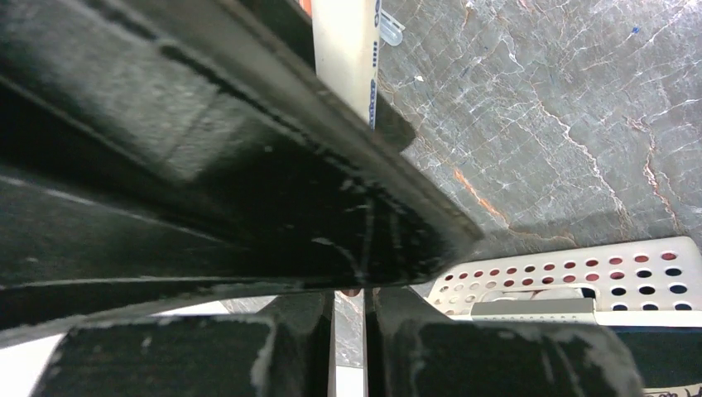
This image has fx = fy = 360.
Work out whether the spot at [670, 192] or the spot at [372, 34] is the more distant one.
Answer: the spot at [670, 192]
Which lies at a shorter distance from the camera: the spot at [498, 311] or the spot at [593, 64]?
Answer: the spot at [593, 64]
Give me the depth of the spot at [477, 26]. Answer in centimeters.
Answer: 23.1 centimeters
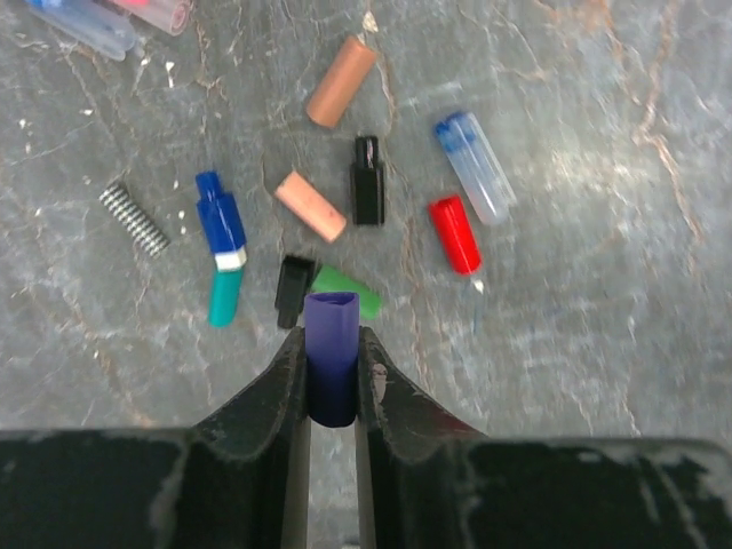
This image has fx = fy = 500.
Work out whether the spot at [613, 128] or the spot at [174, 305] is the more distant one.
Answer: the spot at [174, 305]
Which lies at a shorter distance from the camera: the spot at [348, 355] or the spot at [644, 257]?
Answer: the spot at [348, 355]
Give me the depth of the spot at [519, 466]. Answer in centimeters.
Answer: 3.4 centimeters
